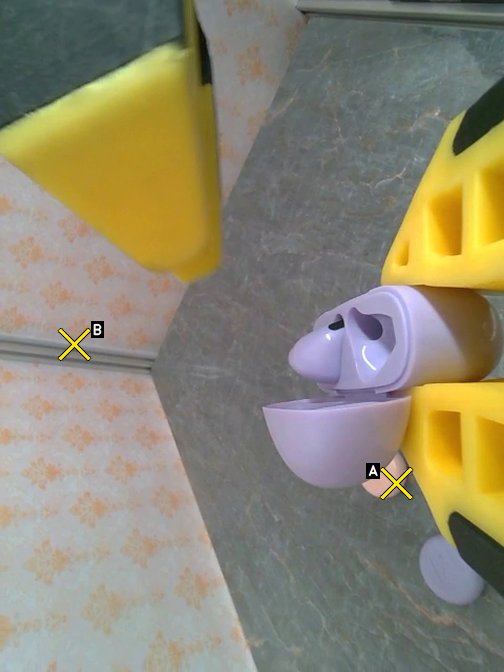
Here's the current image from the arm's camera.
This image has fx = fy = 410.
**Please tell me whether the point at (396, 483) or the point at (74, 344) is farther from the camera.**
point at (74, 344)

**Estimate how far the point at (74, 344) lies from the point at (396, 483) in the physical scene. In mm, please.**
697

